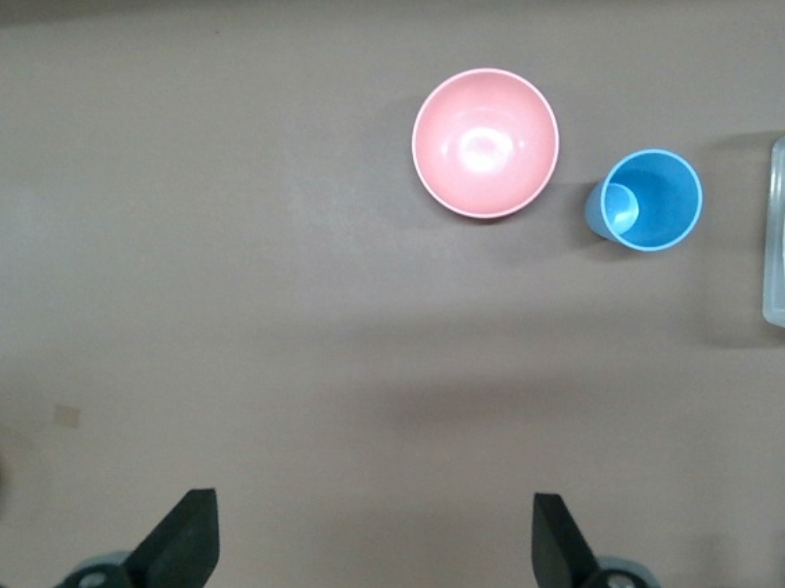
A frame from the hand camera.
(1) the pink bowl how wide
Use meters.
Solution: 0.137
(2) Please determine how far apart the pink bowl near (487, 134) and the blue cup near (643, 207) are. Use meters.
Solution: 0.172
